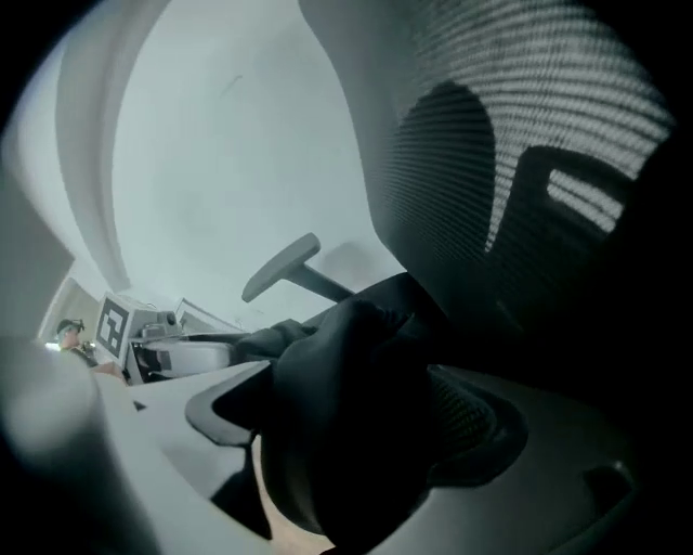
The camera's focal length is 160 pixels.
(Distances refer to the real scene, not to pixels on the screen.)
A straight line from pixel 227,267 to pixel 368,271 would be 552 mm long.
In terms of distance to the camera, between pixel 223,328 and pixel 283,146 the larger belongs to pixel 223,328.
The depth of pixel 289,160 is 285 mm.
Checking pixel 324,197 against pixel 227,267, the one with less depth is pixel 324,197.
Out of pixel 323,199 and pixel 368,271, the one further from the camera is pixel 368,271.
The actual distance between pixel 223,328 and pixel 324,197 is close to 1386 mm.
